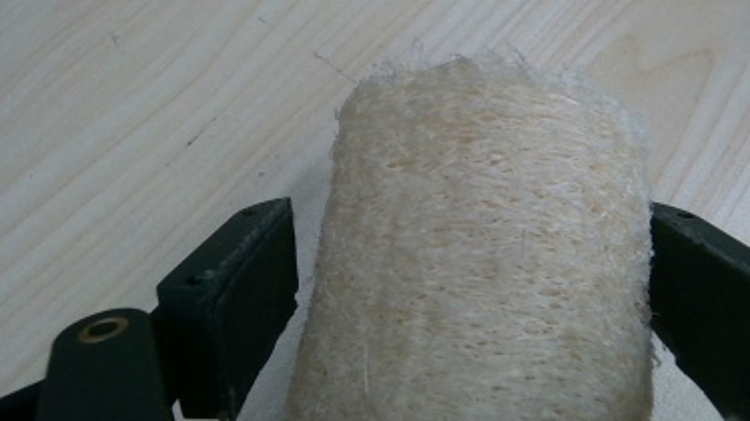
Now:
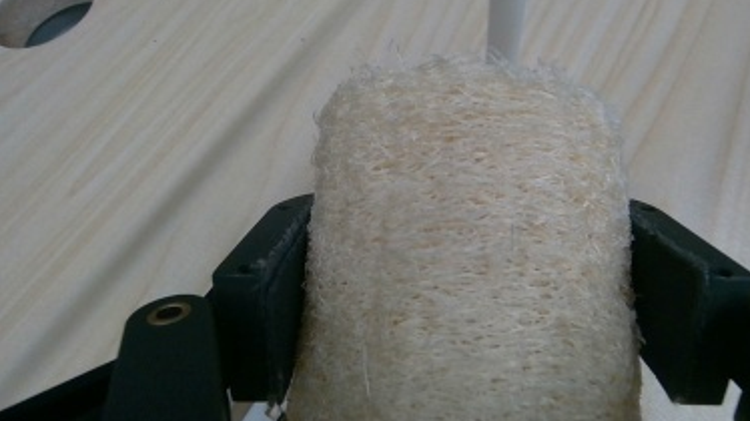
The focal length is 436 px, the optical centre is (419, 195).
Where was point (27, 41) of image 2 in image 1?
out of view
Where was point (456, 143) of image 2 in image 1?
moved
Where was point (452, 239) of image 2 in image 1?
moved
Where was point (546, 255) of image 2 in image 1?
moved
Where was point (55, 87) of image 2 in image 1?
out of view
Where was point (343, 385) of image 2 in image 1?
moved
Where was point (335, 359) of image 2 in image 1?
moved
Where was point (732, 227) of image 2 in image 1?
out of view
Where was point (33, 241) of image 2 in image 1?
out of view
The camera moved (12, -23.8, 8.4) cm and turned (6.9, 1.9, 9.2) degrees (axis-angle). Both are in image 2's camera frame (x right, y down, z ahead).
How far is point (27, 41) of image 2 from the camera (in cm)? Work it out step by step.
In image 1: out of view, so can't triangulate
Estimated depth: about 22.5 cm
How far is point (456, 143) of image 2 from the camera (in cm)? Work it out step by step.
In image 1: it moved, so can't triangulate
Estimated depth: about 7.2 cm
